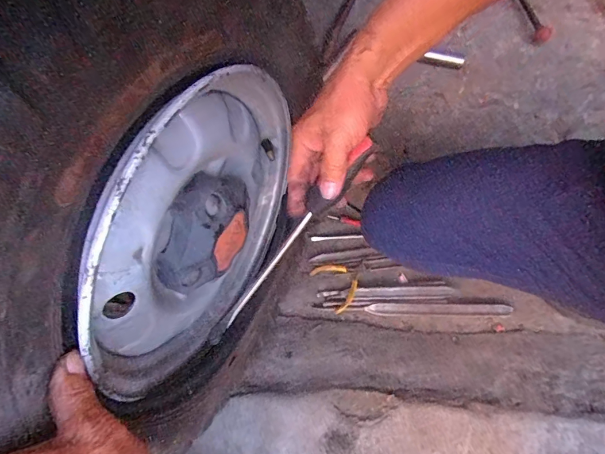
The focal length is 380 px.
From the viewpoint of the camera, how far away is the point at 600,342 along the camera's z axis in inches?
22.80

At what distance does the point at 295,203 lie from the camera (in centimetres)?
38.8

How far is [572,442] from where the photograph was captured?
488mm

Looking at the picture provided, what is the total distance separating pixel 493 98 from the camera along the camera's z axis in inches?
30.88

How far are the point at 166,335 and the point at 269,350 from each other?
0.226 m

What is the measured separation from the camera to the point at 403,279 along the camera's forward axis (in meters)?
0.633

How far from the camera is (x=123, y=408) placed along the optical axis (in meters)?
0.321

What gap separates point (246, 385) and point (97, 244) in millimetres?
381

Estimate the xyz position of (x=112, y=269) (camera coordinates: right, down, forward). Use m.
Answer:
(-0.139, 0.031, 0.278)

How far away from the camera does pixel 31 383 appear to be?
0.222m

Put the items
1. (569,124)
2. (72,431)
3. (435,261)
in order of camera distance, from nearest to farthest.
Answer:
1. (72,431)
2. (435,261)
3. (569,124)

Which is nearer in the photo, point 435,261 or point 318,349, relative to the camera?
point 435,261

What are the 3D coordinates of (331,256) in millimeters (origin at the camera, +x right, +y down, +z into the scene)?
(51, 50, 660)

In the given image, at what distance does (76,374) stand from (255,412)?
0.328 meters

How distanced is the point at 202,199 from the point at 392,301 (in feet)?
1.303

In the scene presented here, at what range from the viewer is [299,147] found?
36.1 centimetres

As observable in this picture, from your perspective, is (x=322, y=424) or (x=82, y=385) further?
(x=322, y=424)

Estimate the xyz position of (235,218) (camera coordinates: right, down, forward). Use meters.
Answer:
(-0.066, -0.008, 0.373)

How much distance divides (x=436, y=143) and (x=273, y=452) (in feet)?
2.012

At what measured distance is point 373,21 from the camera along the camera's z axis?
0.327 meters

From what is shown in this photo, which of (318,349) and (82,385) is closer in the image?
(82,385)

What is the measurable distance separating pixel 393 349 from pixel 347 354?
2.81 inches

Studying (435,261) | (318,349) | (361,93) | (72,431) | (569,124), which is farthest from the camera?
(569,124)
